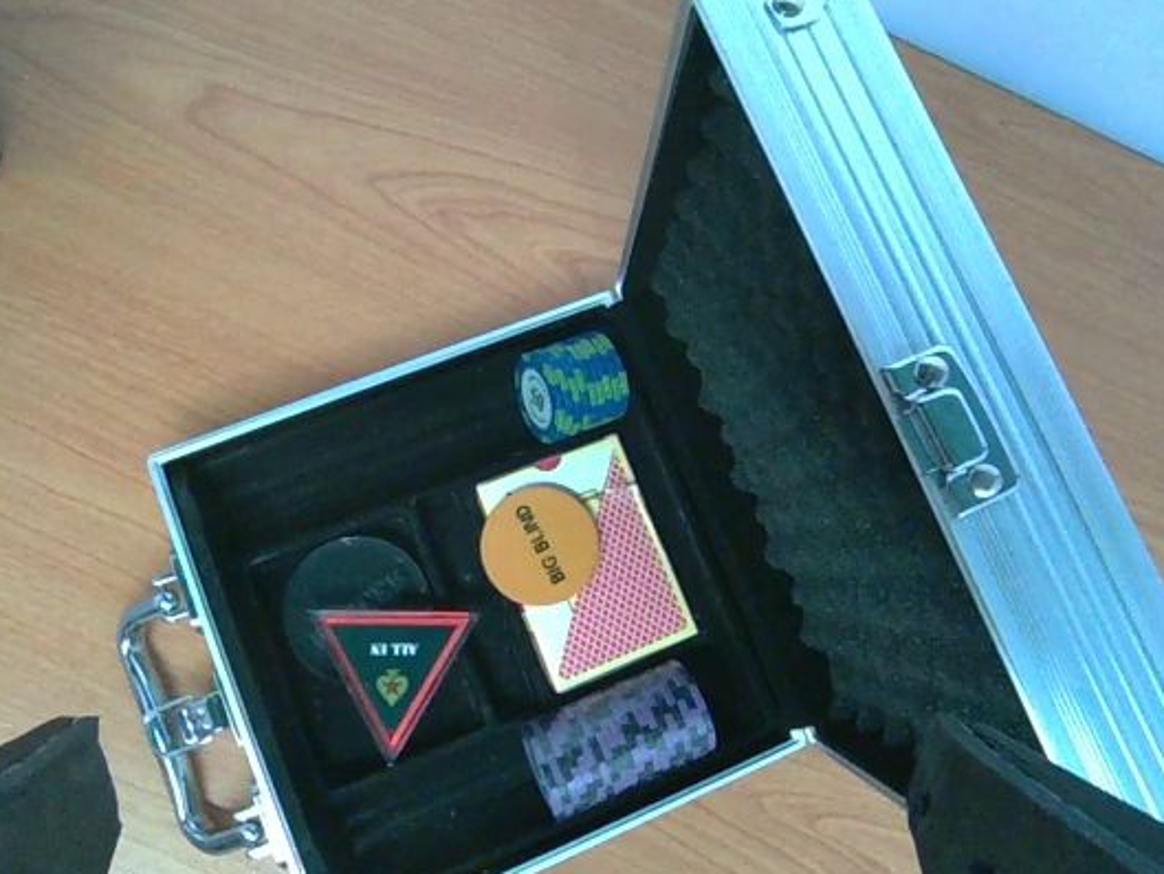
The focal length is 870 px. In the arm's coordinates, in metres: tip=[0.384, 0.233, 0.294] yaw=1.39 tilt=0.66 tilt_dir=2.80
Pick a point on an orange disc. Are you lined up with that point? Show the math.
Orange disc: at (540, 542)
Going straight down, the gripper lands at: (439, 670)
Gap right in the image ≈ 0.040 m
Gap up in the image ≈ 0.051 m
Image right, in the arm's axes = (cos(yaw), sin(yaw)) = (cos(1.39), sin(1.39)) = (0.180, 0.984)
Image up, in the arm's axes = (-sin(yaw), cos(yaw)) = (-0.984, 0.180)
Move = gap right * image right + gap up * image up = 0.040 * (0.180, 0.984) + 0.051 * (-0.984, 0.180) = (-0.043, 0.049) m
Goal = tip + move = (0.384, 0.233) + (-0.043, 0.049) = (0.341, 0.282) m
Distance to move = sqrt((-0.043)^2 + 0.049^2) = 0.065 m
Lined up (within 0.02 m)? 0.065 >= 0.02, so no
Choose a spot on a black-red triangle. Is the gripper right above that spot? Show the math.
Black-red triangle: at (394, 657)
Going straight down, the gripper lands at: (439, 670)
Gap right in the image ≈ -0.017 m
Gap up in the image ≈ 0.005 m
Image right, in the arm's axes = (cos(yaw), sin(yaw)) = (cos(1.39), sin(1.39)) = (0.180, 0.984)
Image up, in the arm's axes = (-sin(yaw), cos(yaw)) = (-0.984, 0.180)
Move = gap right * image right + gap up * image up = -0.017 * (0.180, 0.984) + 0.005 * (-0.984, 0.180) = (-0.008, -0.016) m
Goal = tip + move = (0.384, 0.233) + (-0.008, -0.016) = (0.376, 0.217) m
Distance to move = sqrt((-0.008)^2 + (-0.016)^2) = 0.018 m
Lined up (within 0.02 m)? 0.018 < 0.02, so yes
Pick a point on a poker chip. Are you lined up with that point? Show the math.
Poker chip: at (639, 729)
Going straight down, the gripper lands at: (439, 670)
Gap right in the image ≈ 0.077 m
Gap up in the image ≈ -0.021 m
Image right, in the arm's axes = (cos(yaw), sin(yaw)) = (cos(1.39), sin(1.39)) = (0.180, 0.984)
Image up, in the arm's axes = (-sin(yaw), cos(yaw)) = (-0.984, 0.180)
Move = gap right * image right + gap up * image up = 0.077 * (0.180, 0.984) + (-0.021) * (-0.984, 0.180) = (0.035, 0.072) m
Goal = tip + move = (0.384, 0.233) + (0.035, 0.072) = (0.419, 0.305) m
Distance to move = sqrt(0.035^2 + 0.072^2) = 0.080 m
Lined up (within 0.02 m)? 0.080 >= 0.02, so no
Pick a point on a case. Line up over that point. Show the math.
Case: at (903, 538)
Going straight down, the gripper lands at: (439, 670)
Gap right in the image ≈ 0.112 m
Gap up in the image ≈ 0.039 m
Image right, in the arm's axes = (cos(yaw), sin(yaw)) = (cos(1.39), sin(1.39)) = (0.180, 0.984)
Image up, in the arm's axes = (-sin(yaw), cos(yaw)) = (-0.984, 0.180)
Move = gap right * image right + gap up * image up = 0.112 * (0.180, 0.984) + 0.039 * (-0.984, 0.180) = (-0.018, 0.117) m
Goal = tip + move = (0.384, 0.233) + (-0.018, 0.117) = (0.366, 0.350) m
Distance to move = sqrt((-0.018)^2 + 0.117^2) = 0.118 m
Already lined up (within 0.02 m)? 0.118 >= 0.02, so no
